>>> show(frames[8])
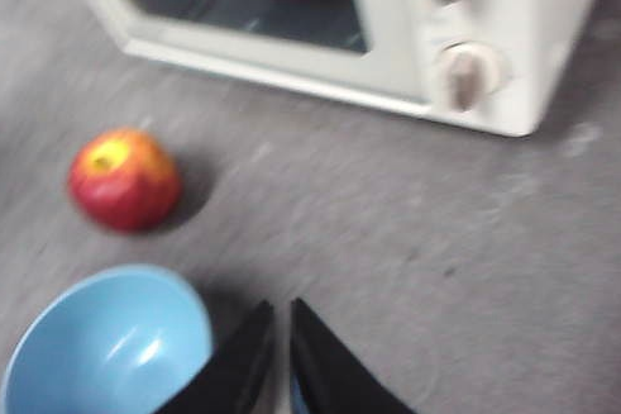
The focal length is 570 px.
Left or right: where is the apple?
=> left
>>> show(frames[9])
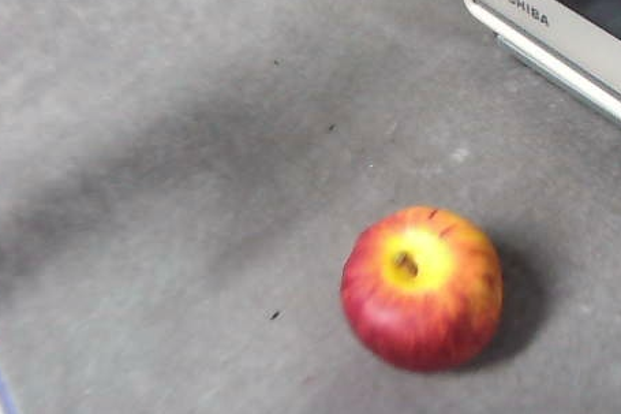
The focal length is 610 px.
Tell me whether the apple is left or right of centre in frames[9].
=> right
